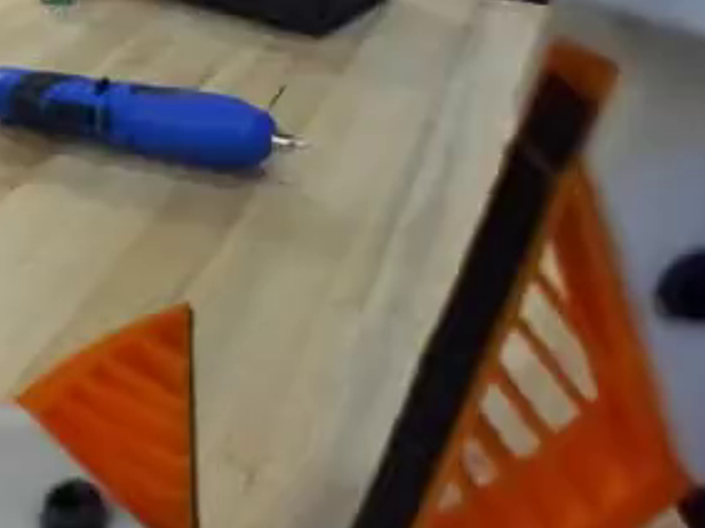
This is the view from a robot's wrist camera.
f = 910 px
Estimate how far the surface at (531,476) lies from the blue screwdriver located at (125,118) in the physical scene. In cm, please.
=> 46.0
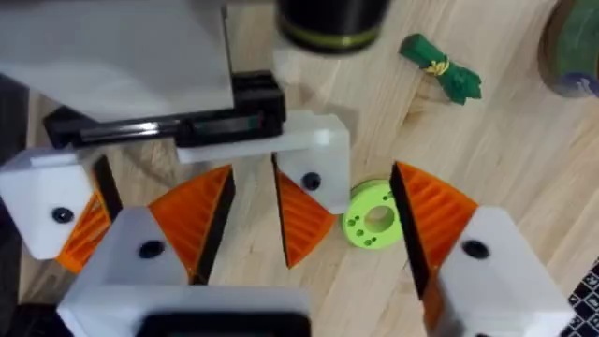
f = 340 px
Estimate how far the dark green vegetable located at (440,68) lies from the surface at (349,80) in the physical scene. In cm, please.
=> 9.1
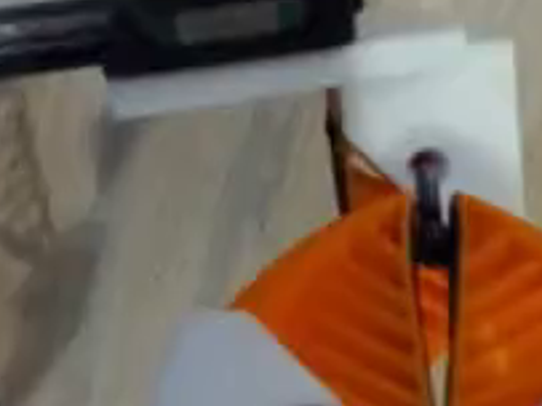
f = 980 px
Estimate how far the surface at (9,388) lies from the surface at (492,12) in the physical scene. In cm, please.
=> 25.2
